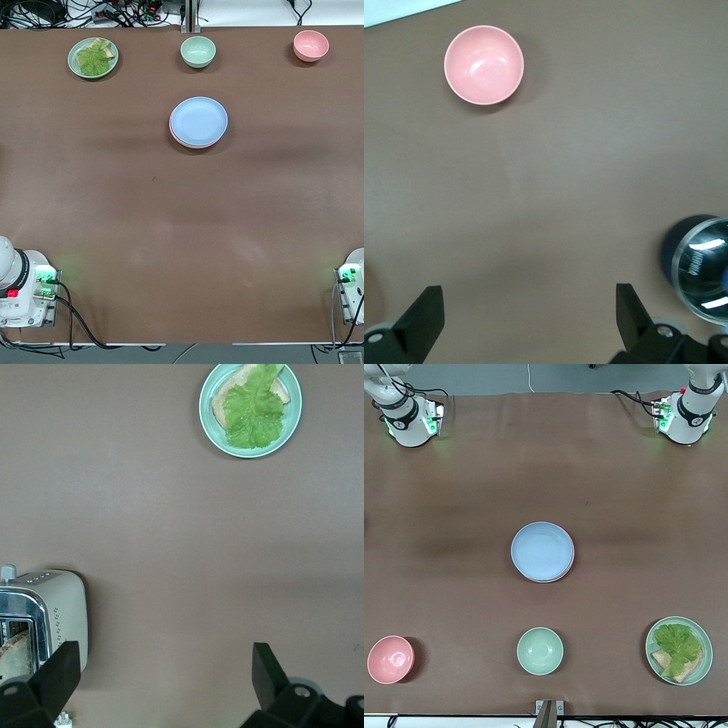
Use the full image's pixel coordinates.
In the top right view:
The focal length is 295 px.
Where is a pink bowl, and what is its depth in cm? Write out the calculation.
Location: (484, 64)
Edge pixels: (443, 65), (523, 65)
Span in the image = 523 - 443 = 80 px
Actual span ≈ 14.2 cm
Depth = focal length × actual span / span in the image = 295 × 14.2 / 80 = 52.4 cm
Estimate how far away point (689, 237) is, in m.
0.466
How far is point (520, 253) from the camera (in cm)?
55.3
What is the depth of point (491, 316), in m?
0.558
